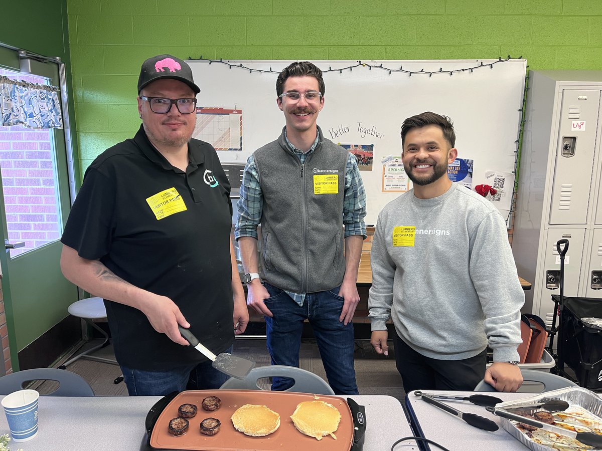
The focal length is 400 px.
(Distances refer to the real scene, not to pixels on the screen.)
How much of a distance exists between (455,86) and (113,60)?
268cm

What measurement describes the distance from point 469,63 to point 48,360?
3.84 metres

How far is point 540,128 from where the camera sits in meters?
2.92

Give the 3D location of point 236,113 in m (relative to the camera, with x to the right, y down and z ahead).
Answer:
(-0.51, -0.88, 3.16)

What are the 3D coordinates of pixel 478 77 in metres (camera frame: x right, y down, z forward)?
(1.36, -1.14, 3.08)

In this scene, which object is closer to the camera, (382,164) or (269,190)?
(269,190)

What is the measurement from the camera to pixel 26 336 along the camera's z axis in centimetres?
270

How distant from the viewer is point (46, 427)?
1112 millimetres

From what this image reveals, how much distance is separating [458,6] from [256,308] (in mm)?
2763

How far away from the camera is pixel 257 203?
6.00 feet

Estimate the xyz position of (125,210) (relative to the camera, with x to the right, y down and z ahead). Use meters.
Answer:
(-0.52, -0.04, 1.20)

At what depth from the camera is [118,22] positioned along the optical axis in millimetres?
3100

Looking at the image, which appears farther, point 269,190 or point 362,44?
point 362,44

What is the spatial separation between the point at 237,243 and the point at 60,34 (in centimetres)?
206

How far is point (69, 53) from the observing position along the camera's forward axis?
10.3ft

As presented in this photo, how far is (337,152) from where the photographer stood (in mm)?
1802

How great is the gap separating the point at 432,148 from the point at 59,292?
9.74 ft

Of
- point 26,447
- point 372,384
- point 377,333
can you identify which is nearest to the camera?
point 26,447

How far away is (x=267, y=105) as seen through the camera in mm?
3166

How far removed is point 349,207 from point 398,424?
3.22 feet

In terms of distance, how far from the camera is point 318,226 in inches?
68.5

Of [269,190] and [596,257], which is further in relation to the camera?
[596,257]

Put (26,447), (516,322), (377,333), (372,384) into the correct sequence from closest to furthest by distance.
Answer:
(26,447) < (516,322) < (377,333) < (372,384)
